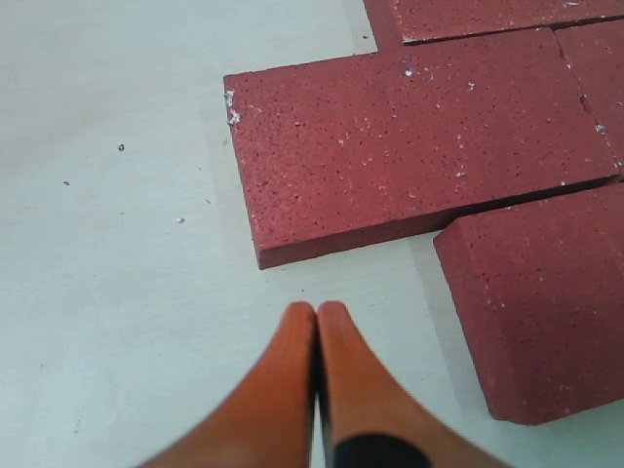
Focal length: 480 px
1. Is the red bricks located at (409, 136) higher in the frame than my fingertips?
yes
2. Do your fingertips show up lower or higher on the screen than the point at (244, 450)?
higher
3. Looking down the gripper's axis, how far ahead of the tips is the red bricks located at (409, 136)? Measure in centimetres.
20.0
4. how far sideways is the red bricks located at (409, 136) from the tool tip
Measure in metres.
right: 0.061
